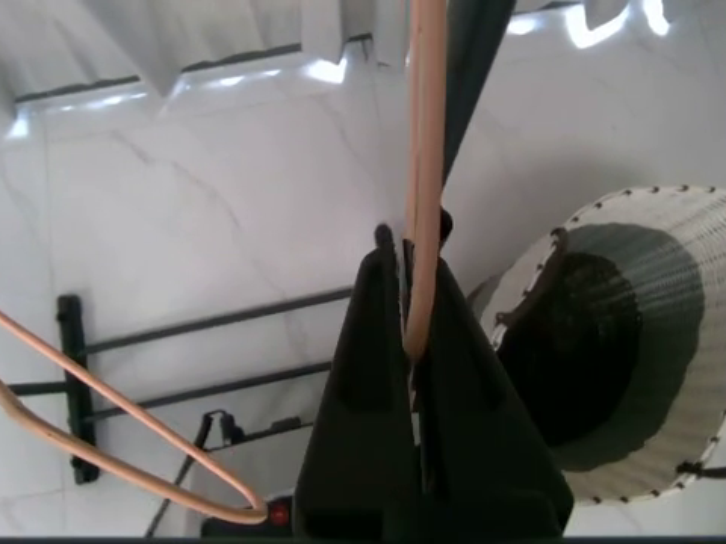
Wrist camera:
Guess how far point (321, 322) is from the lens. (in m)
1.066 m
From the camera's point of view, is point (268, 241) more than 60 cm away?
yes
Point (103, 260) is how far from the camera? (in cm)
110.5 cm
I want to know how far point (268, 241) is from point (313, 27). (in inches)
18.8 in
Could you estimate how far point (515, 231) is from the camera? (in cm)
108.5 cm
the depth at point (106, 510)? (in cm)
100.9 cm
